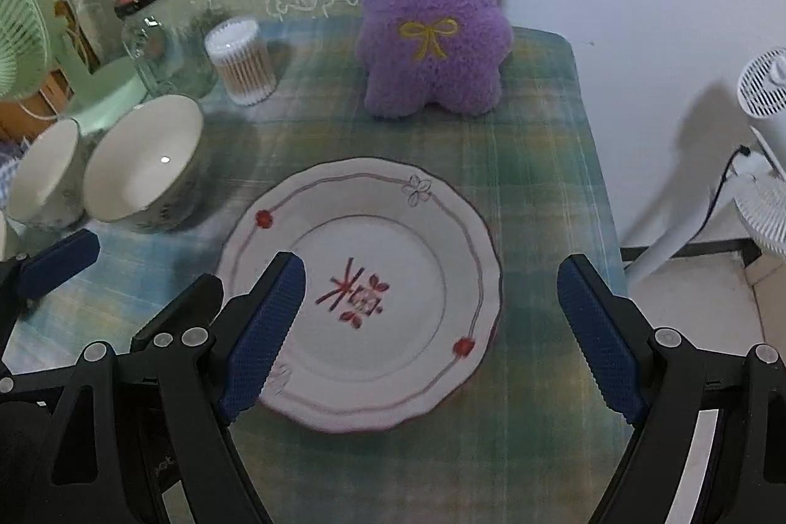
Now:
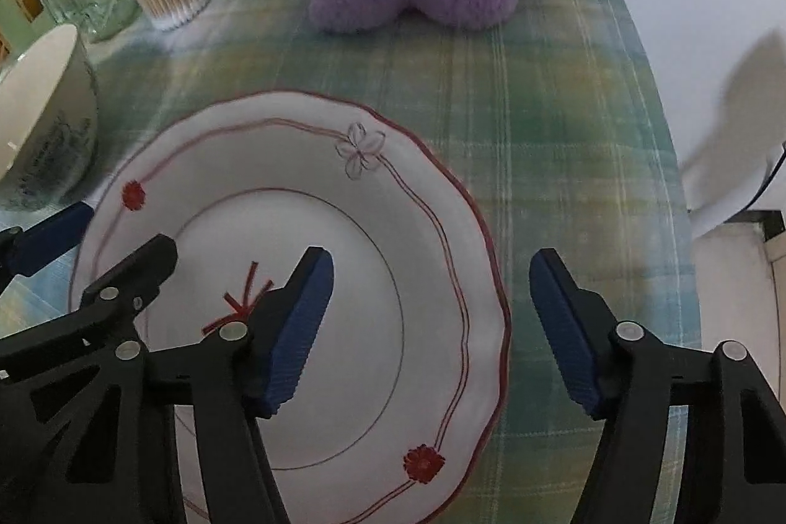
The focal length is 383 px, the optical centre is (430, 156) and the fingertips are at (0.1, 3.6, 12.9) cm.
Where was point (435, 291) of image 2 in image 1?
[462, 260]
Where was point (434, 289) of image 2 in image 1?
[462, 260]
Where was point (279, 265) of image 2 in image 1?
[367, 258]
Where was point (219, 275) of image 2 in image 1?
[326, 267]
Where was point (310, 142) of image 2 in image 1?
[385, 187]
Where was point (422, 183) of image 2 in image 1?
[455, 207]
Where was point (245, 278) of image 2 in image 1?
[345, 267]
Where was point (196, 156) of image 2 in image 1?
[308, 195]
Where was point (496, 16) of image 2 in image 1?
[488, 106]
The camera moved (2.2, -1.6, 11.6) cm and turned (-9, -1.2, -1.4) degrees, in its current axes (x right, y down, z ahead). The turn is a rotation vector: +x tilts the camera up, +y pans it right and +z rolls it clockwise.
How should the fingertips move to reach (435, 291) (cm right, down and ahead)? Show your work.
Same point in image 1: (462, 260)
Lens distortion: small
With the camera's turn undone = (462, 260) rotated by (9, 1.2, 1.4) degrees = (467, 199)
Parallax in y = 199 − 291 = -92 px
Pixels from centre = 199 − 156 = 43 px
Depth = (focal length × move down − pixels from centre × move ahead) ÷ parallax = (383 × (-1.6) − 43 × 11.6) ÷ (-92) = (-612.8 − 498.8) ÷ (-92) = -1111.6 ÷ (-92) = 12.1 cm
Right of the camera = (x − centre x) × depth ÷ focal length = (435 − 430) × 12.1 ÷ 383 = 0.2 cm
Down from the camera = (y − centre y) × depth ÷ focal length = (291 − 156) × 12.1 ÷ 383 = 4.3 cm
Offset = (right, down, depth) − fingertips = (0.2, 4.3, 12.1) − (0.1, 3.6, 12.9) = (0.1, 0.7, -0.8) cm
Would the fingertips close on that exact spot? yes
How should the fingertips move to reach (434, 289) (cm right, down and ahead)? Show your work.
Same point in image 1: (462, 260)
Lens distortion: small
With the camera's turn undone = (462, 260) rotated by (9, 1.2, 1.4) degrees = (467, 199)
Parallax in y = 199 − 289 = -90 px
Pixels from centre = 199 − 156 = 43 px
Depth = (focal length × move down − pixels from centre × move ahead) ÷ parallax = (383 × (-1.6) − 43 × 11.6) ÷ (-90) = (-612.8 − 498.8) ÷ (-90) = -1111.6 ÷ (-90) = 12.4 cm
Right of the camera = (x − centre x) × depth ÷ focal length = (434 − 430) × 12.4 ÷ 383 = 0.1 cm
Down from the camera = (y − centre y) × depth ÷ focal length = (289 − 156) × 12.4 ÷ 383 = 4.3 cm
Offset = (right, down, depth) − fingertips = (0.1, 4.3, 12.4) − (0.1, 3.6, 12.9) = (0.0, 0.7, -0.5) cm
Would the fingertips close on that exact spot? yes
